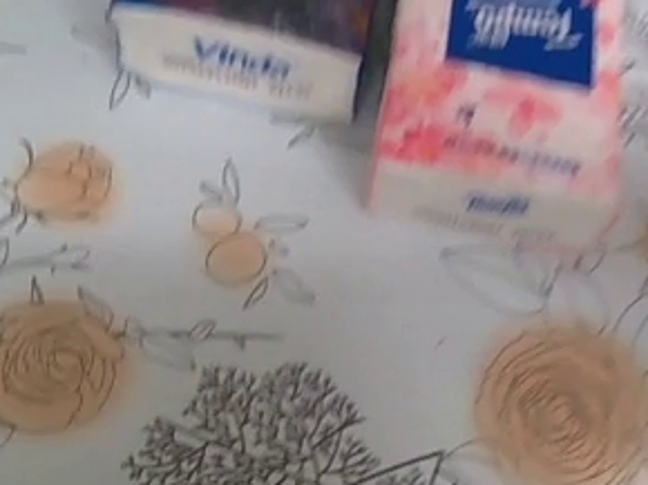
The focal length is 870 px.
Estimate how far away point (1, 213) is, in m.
0.177
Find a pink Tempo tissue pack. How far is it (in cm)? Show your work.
Pixel: (499, 115)
Edge pixels: (393, 56), (620, 91)
Size in pixels = √((620 - 393)² + (91 - 56)²) = 230 px
Real size ≈ 5.0 cm
Distance from the camera = focal length · real size / size in pixels = 870 · 5.0 / 230 = 18.9 cm
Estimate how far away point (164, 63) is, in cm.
18.8
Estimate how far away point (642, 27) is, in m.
0.235
